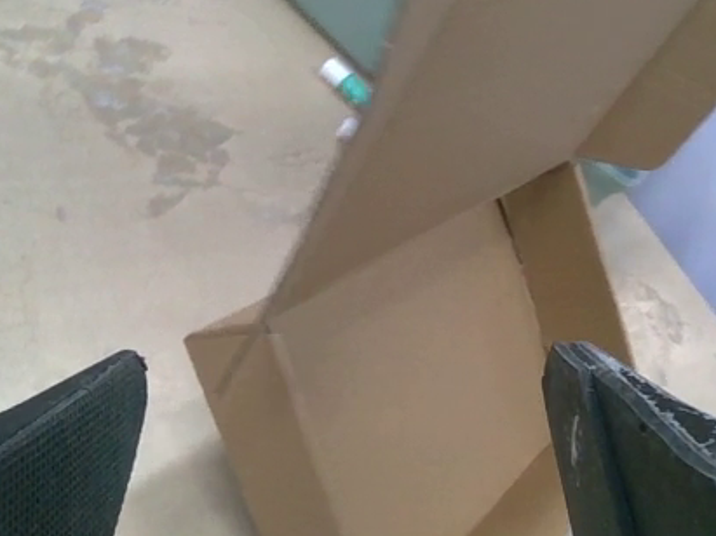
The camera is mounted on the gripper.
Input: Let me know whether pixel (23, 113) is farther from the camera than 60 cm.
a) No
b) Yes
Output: a)
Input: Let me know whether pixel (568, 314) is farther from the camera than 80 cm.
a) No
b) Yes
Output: a)
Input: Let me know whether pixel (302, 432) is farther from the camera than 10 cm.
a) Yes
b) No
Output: a)
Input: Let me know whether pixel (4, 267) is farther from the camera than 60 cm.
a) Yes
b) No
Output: b)
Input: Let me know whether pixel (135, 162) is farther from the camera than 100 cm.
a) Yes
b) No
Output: b)
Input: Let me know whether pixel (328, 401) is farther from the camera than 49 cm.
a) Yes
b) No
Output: b)
